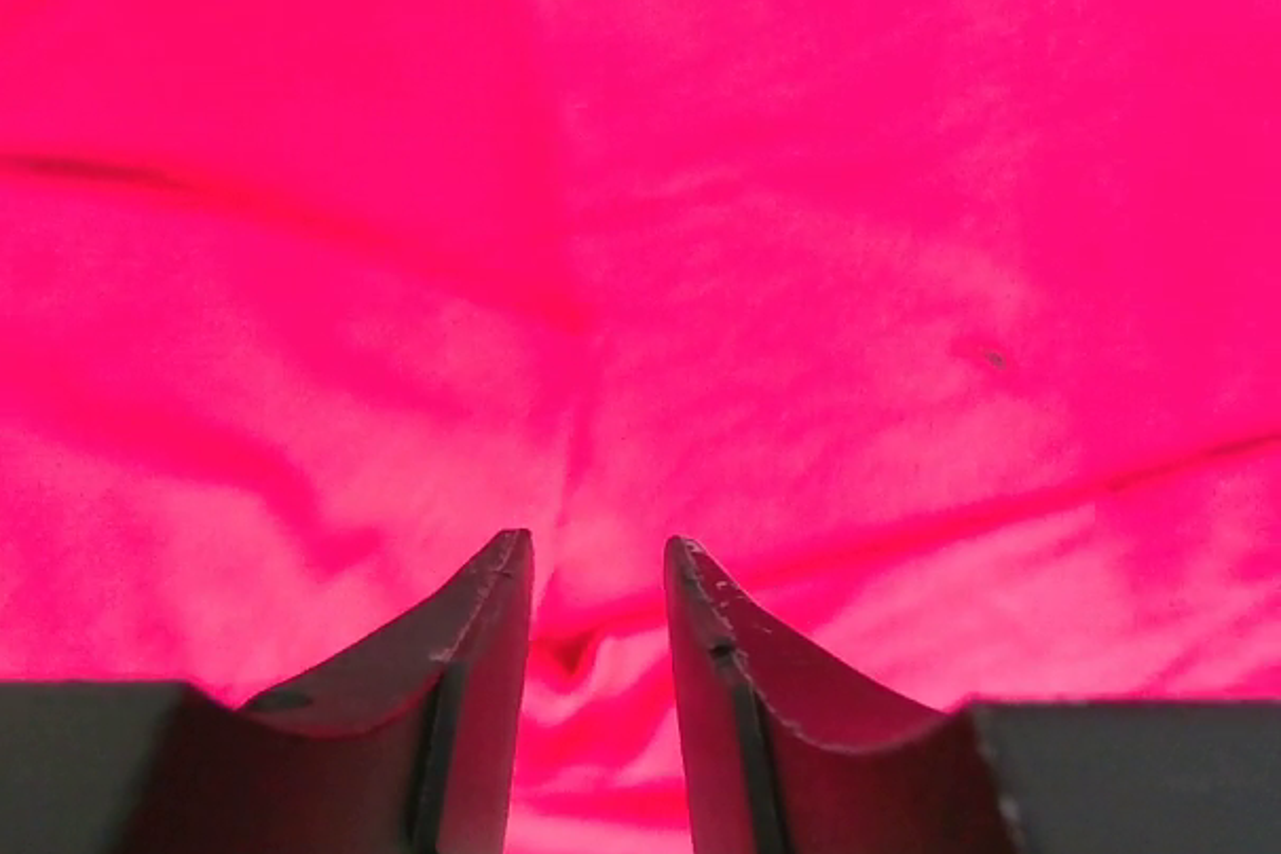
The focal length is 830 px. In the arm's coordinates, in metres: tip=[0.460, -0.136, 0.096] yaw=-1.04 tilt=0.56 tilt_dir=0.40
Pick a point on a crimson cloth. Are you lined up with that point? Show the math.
Crimson cloth: pixel (846, 258)
Going straight down, the gripper lands at: (578, 428)
Gap right in the picture ≈ 0.069 m
Gap up in the picture ≈ 0.046 m
Picture right, in the arm's axes = (cos(yaw), sin(yaw)) = (cos(-1.04), sin(-1.04)) = (0.506, -0.862)
Picture up, in the arm's axes = (-sin(yaw), cos(yaw)) = (0.862, 0.506)
Move = gap right × picture right + gap up × picture up = 0.069 × (0.506, -0.862) + 0.046 × (0.862, 0.506) = (0.075, -0.036) m
Goal = tip + move = (0.460, -0.136) + (0.075, -0.036) = (0.535, -0.172) m
Distance to move = √(0.075² + (-0.036)²) = 0.083 m
Lined up (within 0.02 m)? 0.083 ≥ 0.02, so no
